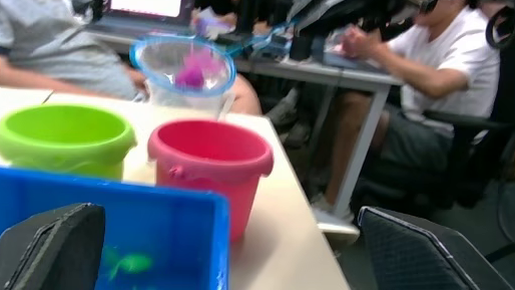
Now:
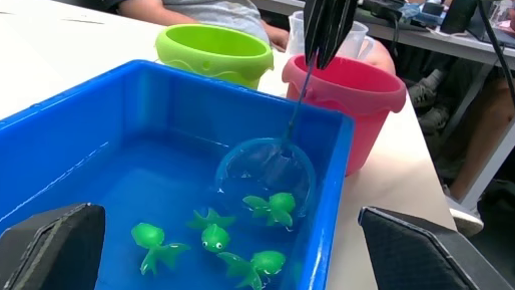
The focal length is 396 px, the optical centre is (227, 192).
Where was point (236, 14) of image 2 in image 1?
[94, 64]
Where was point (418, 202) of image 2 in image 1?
[302, 253]
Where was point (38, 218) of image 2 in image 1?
on the gripper
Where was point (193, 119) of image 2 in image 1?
hidden
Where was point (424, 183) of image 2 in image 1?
[303, 229]
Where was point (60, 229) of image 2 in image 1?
on the gripper
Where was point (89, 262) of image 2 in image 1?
on the gripper
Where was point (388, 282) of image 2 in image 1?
on the gripper
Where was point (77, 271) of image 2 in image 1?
on the gripper
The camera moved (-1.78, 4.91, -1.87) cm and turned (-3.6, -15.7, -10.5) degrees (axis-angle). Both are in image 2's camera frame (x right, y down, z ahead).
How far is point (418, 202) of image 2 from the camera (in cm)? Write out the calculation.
Match in image 1: (302, 253)
Lens distortion: small
Without the rotation = (302, 253) rotated by (3.6, 15.7, 10.5) degrees = (410, 256)
Disparity in y = 256 - 202 = 54 px
Pixels from centre = 256 - 192 = 64 px
Depth = (focal length * move down - pixels from centre * move ahead) / disparity = (396 * 4.91 - 64 * (-1.87)) / 54 = (1944.36 - (-119.68)) / 54 = 2064.04 / 54 = 38.2 cm
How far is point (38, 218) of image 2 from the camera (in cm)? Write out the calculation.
Match in image 1: it moves with the camera, so can't triangulate
Depth ~ 7.6 cm
